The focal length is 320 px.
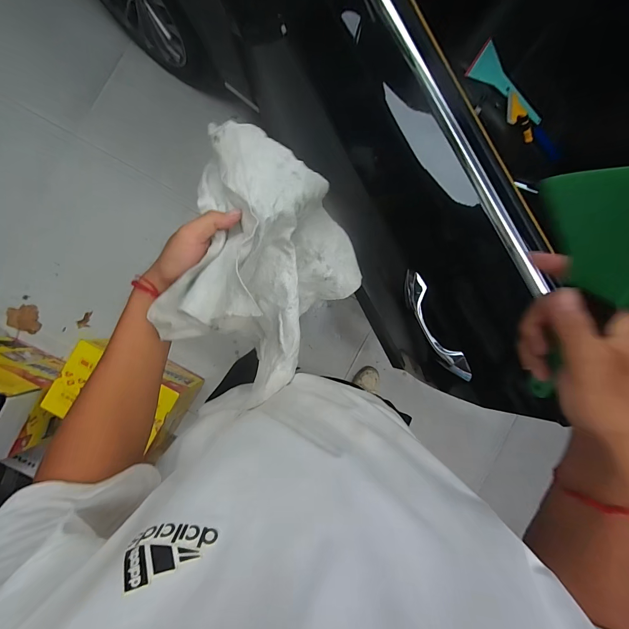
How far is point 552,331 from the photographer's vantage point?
252 millimetres

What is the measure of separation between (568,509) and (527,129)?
1082 millimetres

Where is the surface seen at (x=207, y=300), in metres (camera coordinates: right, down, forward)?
(-0.110, -0.015, 0.329)

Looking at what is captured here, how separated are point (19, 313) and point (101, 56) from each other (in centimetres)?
114.7

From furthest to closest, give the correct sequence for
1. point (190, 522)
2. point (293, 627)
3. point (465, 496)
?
point (465, 496) > point (190, 522) > point (293, 627)

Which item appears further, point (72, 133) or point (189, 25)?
point (72, 133)

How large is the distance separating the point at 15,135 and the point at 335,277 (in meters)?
1.712

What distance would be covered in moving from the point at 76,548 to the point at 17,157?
1.824m

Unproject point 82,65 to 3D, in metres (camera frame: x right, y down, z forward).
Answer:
(-0.984, -1.058, 1.366)

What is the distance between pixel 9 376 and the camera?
3.460 feet

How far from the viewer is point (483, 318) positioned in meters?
0.587

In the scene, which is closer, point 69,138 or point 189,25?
point 189,25

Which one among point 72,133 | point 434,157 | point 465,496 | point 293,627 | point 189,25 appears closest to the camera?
point 293,627

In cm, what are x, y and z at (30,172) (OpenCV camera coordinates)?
(-122.7, -61.1, 138.9)

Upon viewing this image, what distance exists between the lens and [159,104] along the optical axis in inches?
55.70

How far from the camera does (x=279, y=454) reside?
25.3 centimetres

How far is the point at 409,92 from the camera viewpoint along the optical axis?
51.4 centimetres

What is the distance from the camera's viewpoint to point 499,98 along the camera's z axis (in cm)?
94.9

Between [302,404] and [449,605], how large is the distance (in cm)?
20.1

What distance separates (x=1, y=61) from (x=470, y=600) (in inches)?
88.29

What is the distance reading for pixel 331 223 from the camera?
47.6 centimetres

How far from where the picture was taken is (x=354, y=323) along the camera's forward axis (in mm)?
1422

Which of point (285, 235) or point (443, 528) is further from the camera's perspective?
point (285, 235)
